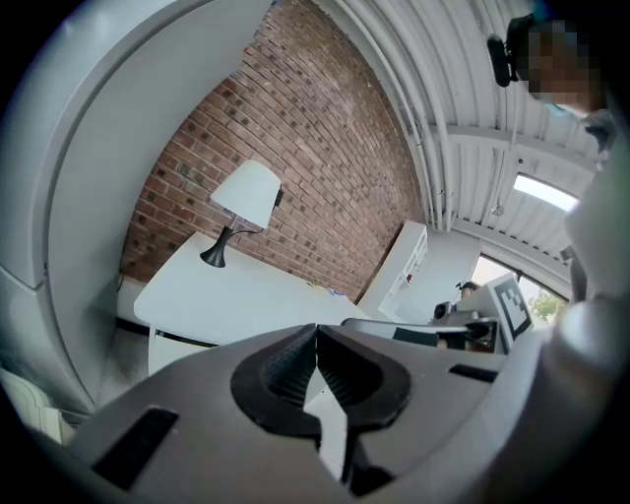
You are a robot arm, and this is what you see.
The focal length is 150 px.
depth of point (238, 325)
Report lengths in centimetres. approx. 29.8 cm
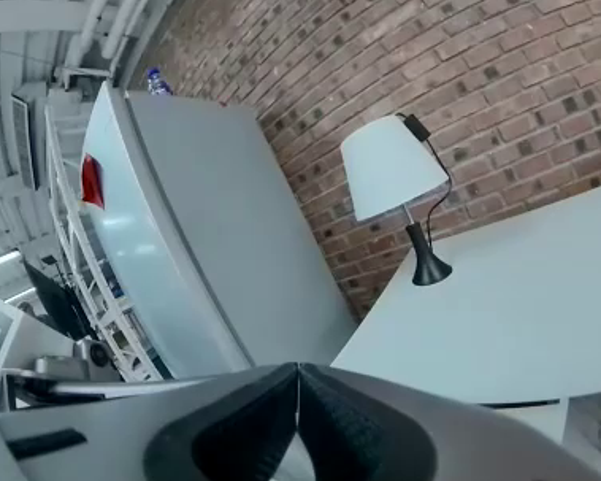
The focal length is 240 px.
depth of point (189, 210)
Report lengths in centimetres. approx. 55.3 cm
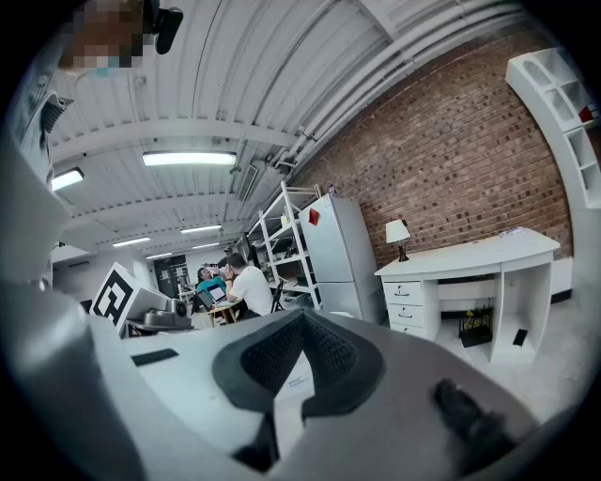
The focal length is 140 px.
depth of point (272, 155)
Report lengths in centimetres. approx. 240.8 cm
